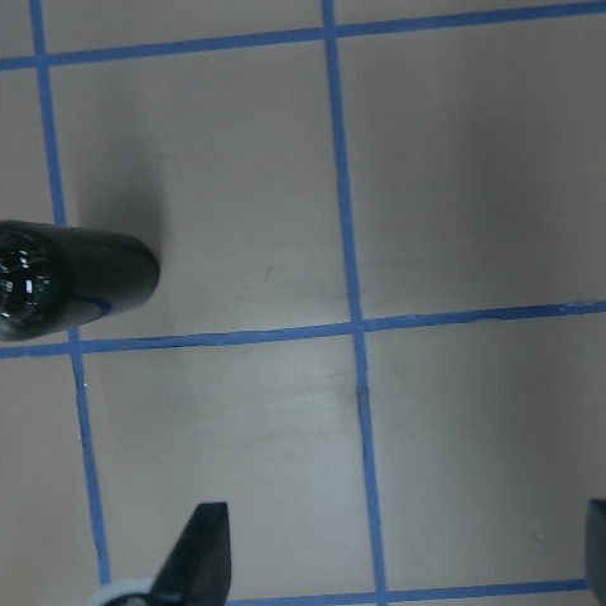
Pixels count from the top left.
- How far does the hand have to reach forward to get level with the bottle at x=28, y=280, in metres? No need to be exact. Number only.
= 0.15
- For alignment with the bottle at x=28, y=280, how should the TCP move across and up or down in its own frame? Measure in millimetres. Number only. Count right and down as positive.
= [-184, -55]
